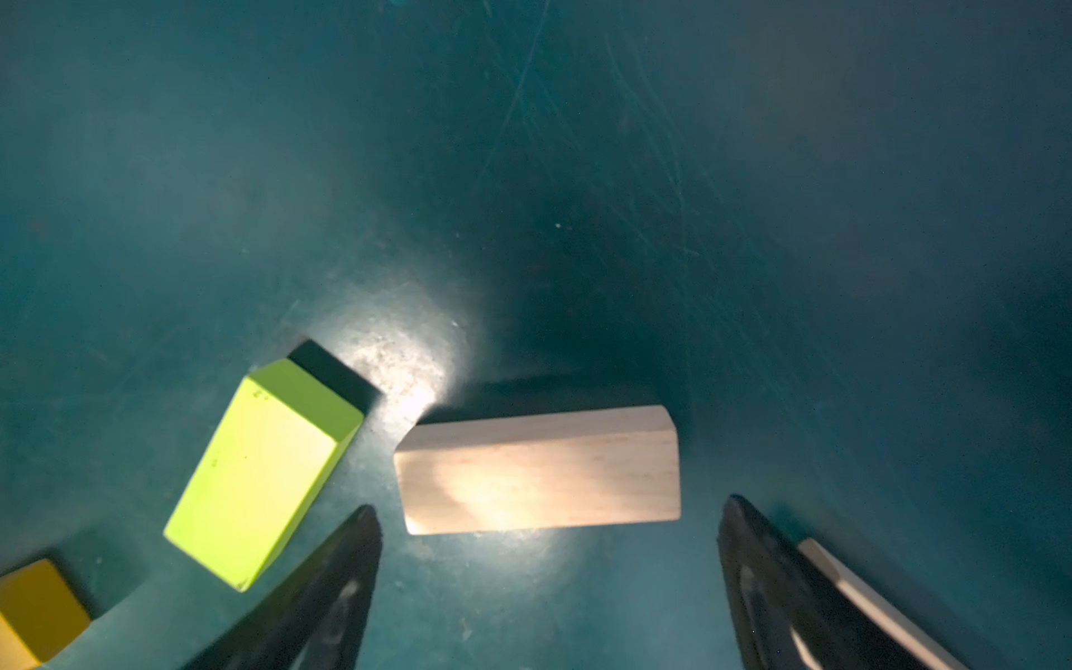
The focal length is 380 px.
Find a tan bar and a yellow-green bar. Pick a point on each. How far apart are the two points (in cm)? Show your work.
Tan bar: pixel (540, 470), depth ≈ 10.0 cm
Yellow-green bar: pixel (262, 470), depth ≈ 10.6 cm
Offset across the image ≈ 7.9 cm
Depth offset = 10.6 − 10.0 = 0.6 cm
Total distance = √(offset across the image² + depth offset²) = √(7.9² + 0.6²) = 7.9 cm
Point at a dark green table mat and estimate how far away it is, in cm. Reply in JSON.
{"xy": [579, 173], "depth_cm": 9.8}
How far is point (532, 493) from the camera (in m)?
0.10
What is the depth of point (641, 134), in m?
0.10
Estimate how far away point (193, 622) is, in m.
0.14
